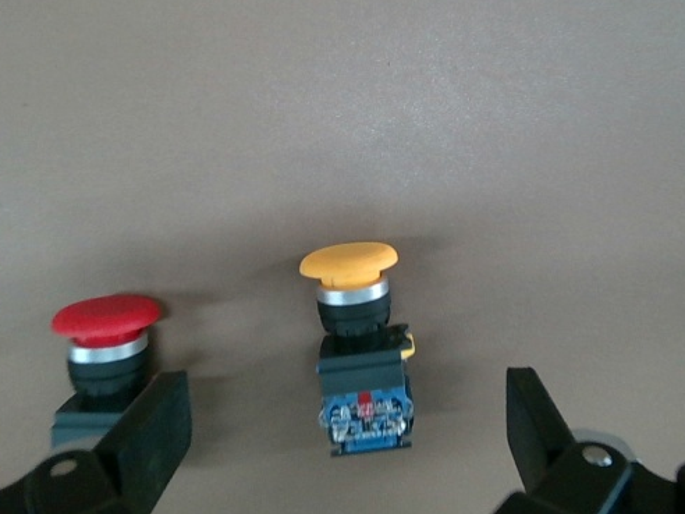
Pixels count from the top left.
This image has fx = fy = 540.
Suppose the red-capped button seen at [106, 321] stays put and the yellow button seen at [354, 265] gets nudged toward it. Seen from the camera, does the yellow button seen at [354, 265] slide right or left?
left
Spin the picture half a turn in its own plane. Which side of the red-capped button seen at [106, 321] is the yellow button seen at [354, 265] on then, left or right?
left
